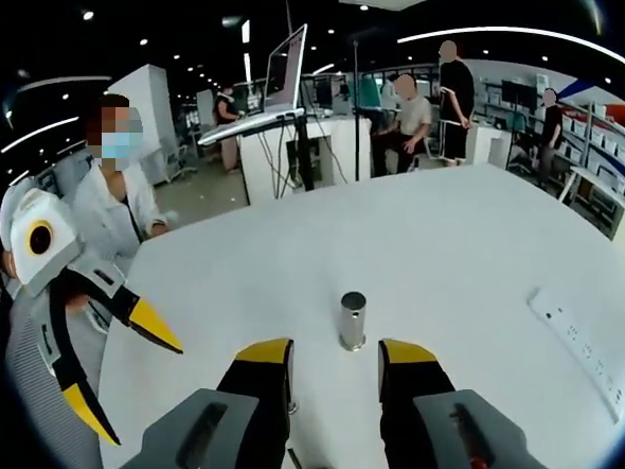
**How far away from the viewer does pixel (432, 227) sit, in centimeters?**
34.8 cm.

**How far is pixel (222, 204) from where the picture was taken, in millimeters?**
2443 mm.

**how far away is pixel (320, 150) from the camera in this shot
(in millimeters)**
2020 mm.

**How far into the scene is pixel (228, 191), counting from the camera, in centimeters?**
278.4 cm.

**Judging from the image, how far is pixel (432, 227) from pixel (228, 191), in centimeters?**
282.4 cm.

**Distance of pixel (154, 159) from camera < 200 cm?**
Nope.

